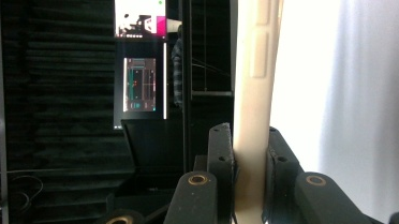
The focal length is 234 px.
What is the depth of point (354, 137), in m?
0.171
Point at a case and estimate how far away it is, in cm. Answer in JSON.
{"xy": [253, 133], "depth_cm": 8.4}
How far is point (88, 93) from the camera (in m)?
2.108
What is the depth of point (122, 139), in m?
2.148
